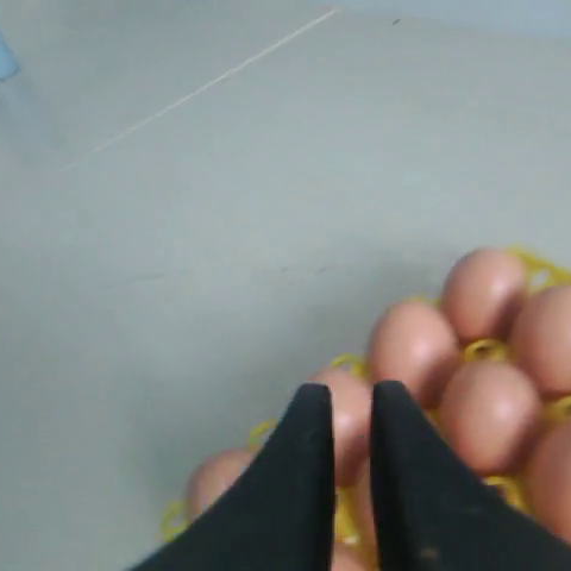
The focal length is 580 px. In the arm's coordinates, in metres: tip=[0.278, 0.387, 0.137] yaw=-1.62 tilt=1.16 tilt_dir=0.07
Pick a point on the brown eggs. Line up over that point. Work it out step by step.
Brown eggs: at (488, 411)
Spot straight below the gripper: below the image
Offset right in the image: about 0.031 m
Offset up in the image: about 0.063 m
Image right, in the arm's axes = (cos(yaw), sin(yaw)) = (cos(-1.62), sin(-1.62)) = (-0.049, -0.999)
Image up, in the arm's axes = (-sin(yaw), cos(yaw)) = (0.999, -0.049)
Move = offset right * image right + offset up * image up = 0.031 * (-0.049, -0.999) + 0.063 * (0.999, -0.049) = (0.061, -0.034) m
Target = tip + move = (0.278, 0.387) + (0.061, -0.034) = (0.339, 0.353) m
Length of the move = sqrt(0.061^2 + (-0.034)^2) = 0.070 m
Already lined up (within 0.02 m)? 0.070 >= 0.02, so no
